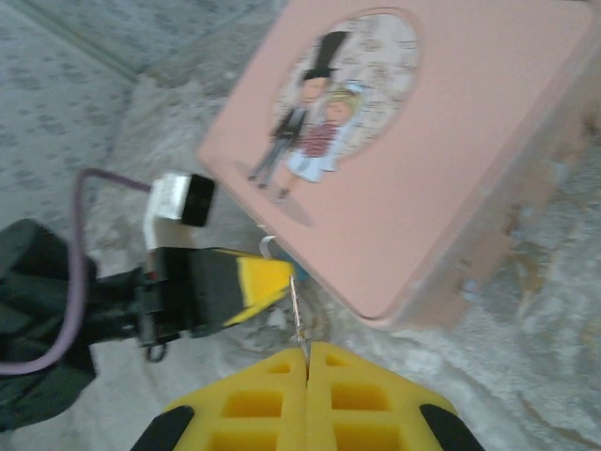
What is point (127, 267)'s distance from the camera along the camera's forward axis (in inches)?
20.95

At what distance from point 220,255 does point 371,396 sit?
202 millimetres

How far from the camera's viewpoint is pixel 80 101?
0.742 meters

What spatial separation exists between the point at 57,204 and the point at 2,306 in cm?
56.3

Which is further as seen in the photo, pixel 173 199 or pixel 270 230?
pixel 173 199

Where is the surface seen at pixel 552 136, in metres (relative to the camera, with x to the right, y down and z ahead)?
(0.113, -0.040, 0.164)

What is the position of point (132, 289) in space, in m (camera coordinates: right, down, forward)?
(-0.130, 0.049, 0.281)

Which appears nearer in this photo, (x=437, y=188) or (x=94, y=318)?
(x=437, y=188)

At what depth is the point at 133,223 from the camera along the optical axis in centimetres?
56.3

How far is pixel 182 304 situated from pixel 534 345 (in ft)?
0.743

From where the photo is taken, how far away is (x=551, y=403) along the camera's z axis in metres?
0.191

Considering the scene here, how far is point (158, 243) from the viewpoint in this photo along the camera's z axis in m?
0.273

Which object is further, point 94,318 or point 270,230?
point 94,318

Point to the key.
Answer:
(296, 316)

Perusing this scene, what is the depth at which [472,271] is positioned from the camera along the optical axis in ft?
0.617

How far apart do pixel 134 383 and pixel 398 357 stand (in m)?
0.335

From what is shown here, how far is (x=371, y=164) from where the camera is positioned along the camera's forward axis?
0.199m

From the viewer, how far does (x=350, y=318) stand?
0.919ft
